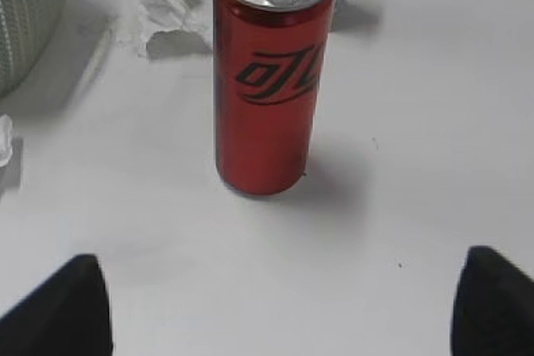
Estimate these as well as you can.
The distance from the fingertips to the cola at (271, 70) is 0.201 m.
